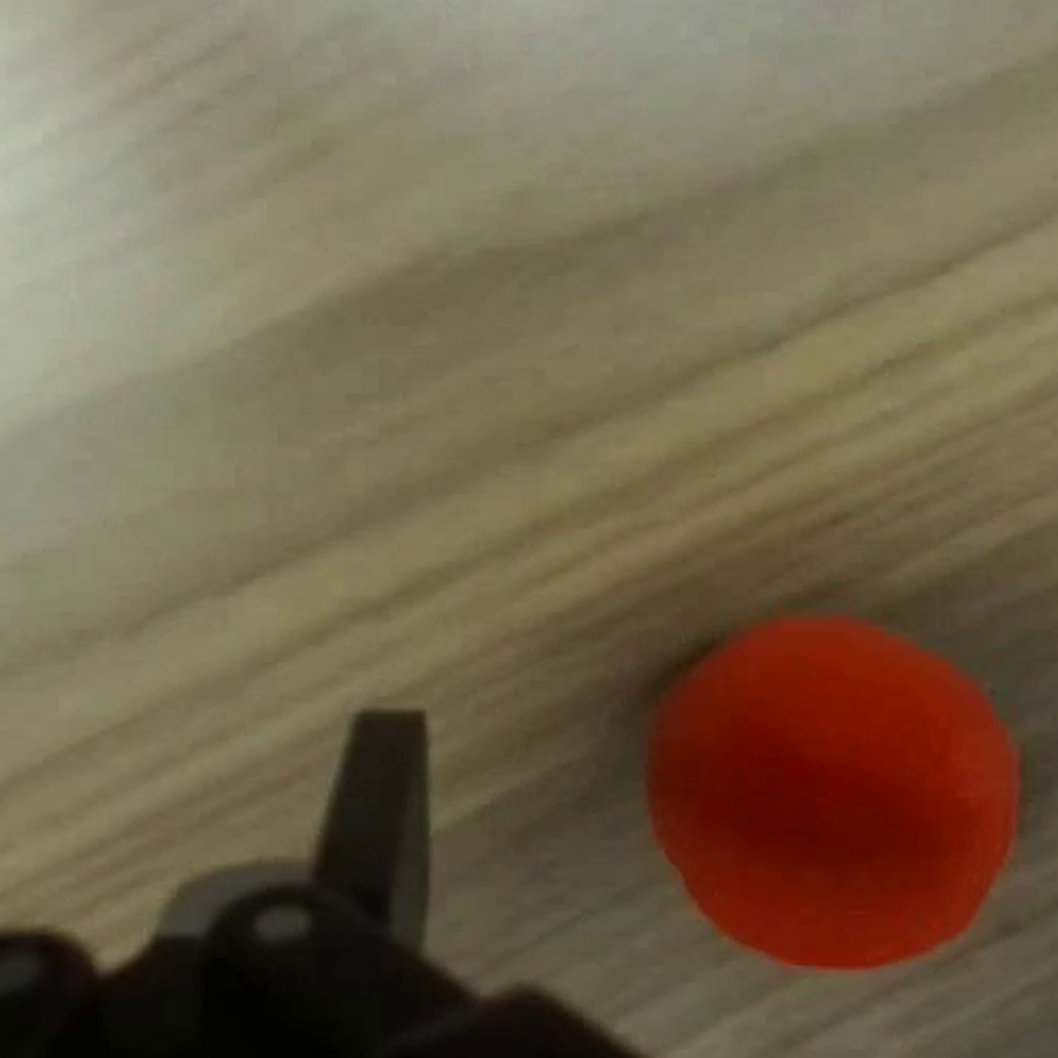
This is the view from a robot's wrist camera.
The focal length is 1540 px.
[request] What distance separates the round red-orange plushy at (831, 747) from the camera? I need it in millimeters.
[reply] It's 171 mm away.
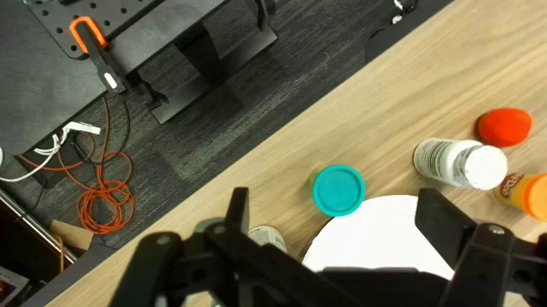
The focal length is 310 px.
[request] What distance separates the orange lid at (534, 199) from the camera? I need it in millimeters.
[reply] It's 313 mm away.
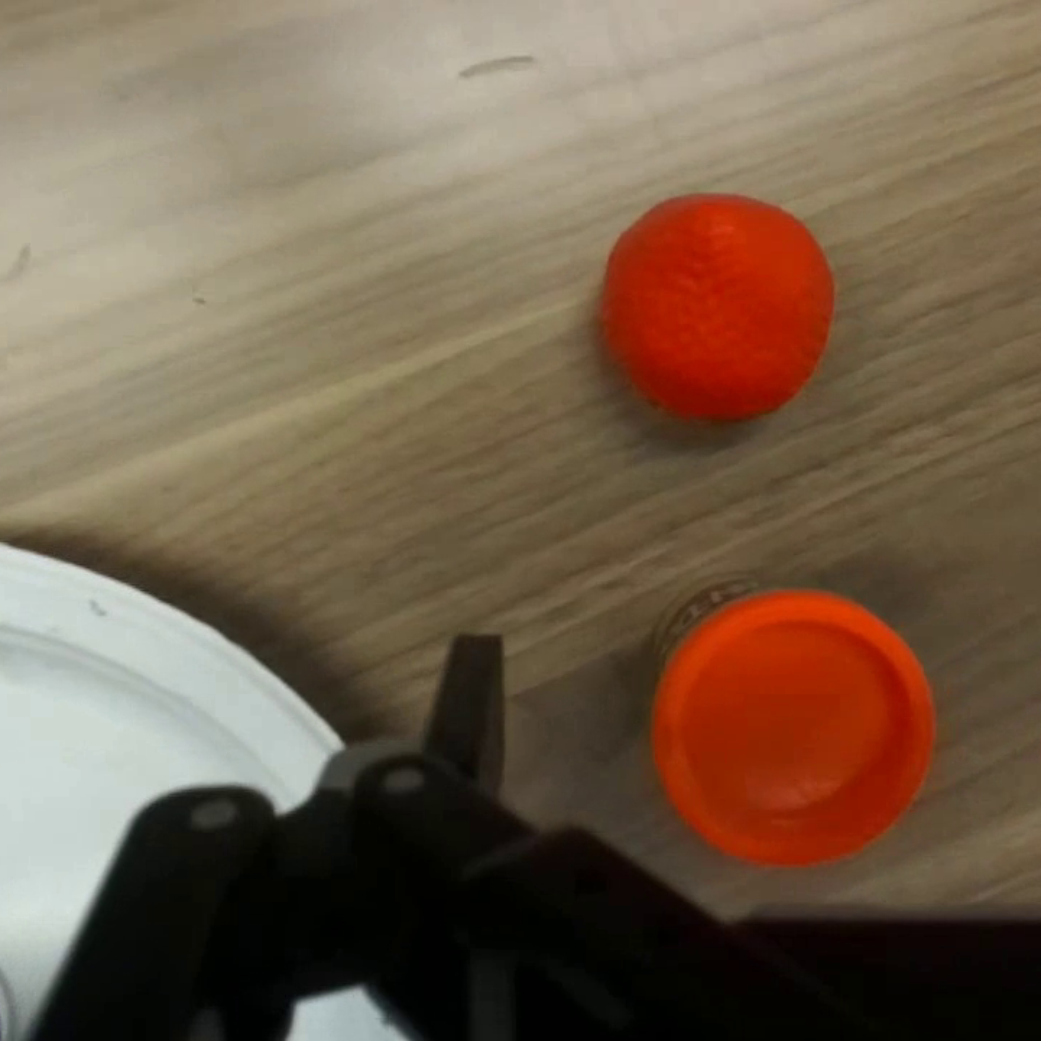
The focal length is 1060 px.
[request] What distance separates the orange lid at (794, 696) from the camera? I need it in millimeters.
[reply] It's 190 mm away.
